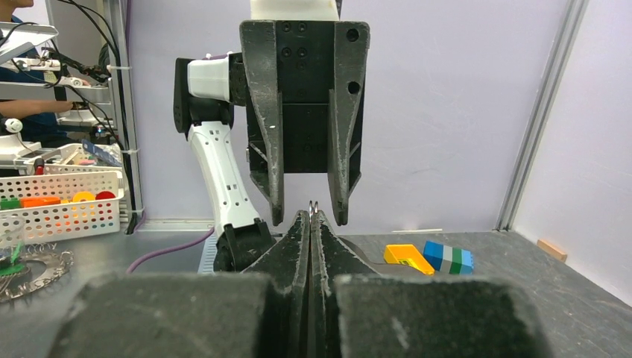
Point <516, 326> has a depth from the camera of 30 mm.
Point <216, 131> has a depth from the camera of 534 mm.
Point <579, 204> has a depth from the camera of 755 mm.
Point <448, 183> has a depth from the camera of 889 mm.
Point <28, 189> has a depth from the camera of 740 mm.
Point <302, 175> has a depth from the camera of 802 mm.
